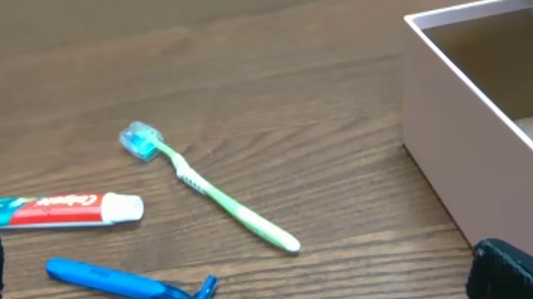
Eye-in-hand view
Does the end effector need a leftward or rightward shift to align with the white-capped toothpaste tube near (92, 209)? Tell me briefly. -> Left, no doubt.
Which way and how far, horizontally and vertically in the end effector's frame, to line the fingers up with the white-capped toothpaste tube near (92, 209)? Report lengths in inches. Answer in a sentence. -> It's 4 inches left and 6 inches down in the gripper's frame.
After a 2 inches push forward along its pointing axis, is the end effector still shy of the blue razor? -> Yes
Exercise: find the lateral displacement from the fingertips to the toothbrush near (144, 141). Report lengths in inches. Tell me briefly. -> Should be 3 inches left.
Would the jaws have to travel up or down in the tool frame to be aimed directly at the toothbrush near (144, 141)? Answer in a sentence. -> To aim directly at the toothbrush near (144, 141), the end effector must shift, in its own frame, down.
